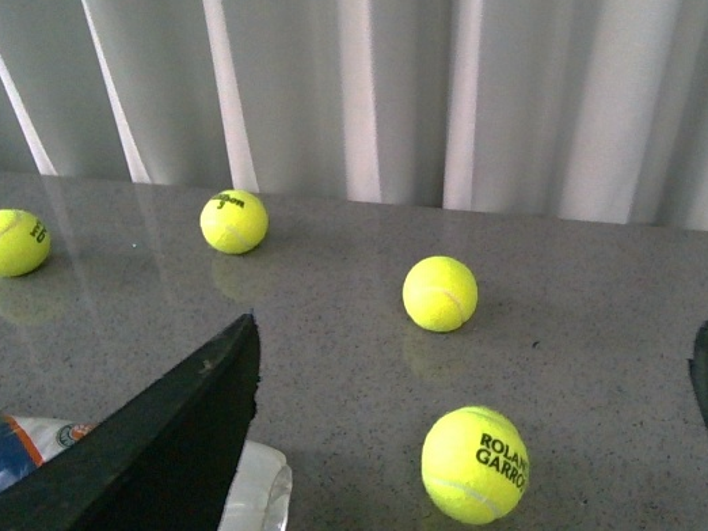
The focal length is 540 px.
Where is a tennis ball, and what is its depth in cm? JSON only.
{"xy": [474, 452], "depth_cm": 31.2}
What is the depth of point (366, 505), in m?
0.351
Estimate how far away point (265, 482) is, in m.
0.298
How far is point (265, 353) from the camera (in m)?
0.465
